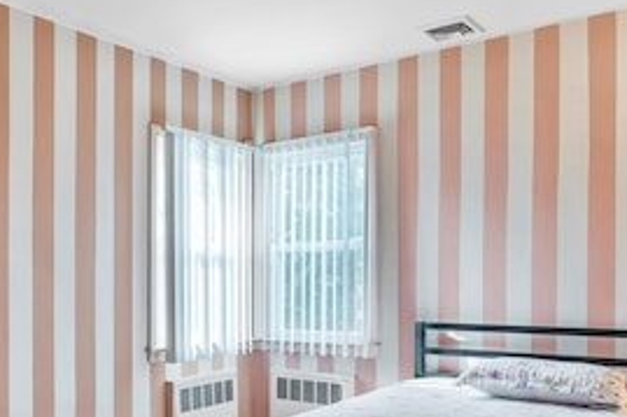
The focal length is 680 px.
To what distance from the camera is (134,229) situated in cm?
369

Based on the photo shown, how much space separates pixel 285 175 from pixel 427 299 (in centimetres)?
123

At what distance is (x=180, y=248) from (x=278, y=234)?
0.78 meters

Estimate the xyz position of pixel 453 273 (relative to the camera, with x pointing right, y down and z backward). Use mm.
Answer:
(756, 375, -3833)

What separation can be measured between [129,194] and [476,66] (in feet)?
6.59

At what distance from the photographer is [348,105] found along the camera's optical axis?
14.2ft

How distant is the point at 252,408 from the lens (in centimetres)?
440

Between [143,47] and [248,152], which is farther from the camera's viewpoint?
[248,152]

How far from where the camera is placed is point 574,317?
11.3ft

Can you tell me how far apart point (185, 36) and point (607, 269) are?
242cm

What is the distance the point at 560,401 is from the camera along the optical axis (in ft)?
9.81

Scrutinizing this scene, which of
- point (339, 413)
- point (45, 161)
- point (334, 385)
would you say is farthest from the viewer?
point (334, 385)

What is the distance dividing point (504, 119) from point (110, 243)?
218 cm

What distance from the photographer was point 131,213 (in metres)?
3.69

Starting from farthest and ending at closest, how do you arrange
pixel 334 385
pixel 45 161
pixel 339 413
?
pixel 334 385, pixel 45 161, pixel 339 413

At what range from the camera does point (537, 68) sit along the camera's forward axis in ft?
12.1

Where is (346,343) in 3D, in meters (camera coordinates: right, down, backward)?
(0.18, 0.82, -4.05)

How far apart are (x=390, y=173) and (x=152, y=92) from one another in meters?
1.46

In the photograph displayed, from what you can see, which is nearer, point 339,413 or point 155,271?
point 339,413

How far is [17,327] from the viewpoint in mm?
3066

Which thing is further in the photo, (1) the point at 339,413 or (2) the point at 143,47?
(2) the point at 143,47

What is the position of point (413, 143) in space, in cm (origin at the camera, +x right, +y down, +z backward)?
(56, -36, -405)

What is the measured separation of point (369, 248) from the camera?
4.03m
